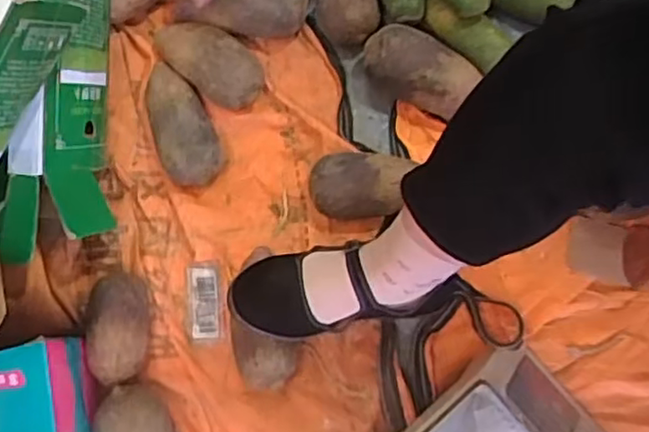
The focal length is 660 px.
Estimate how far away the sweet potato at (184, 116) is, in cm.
77.1
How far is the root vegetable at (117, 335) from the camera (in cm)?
70.7
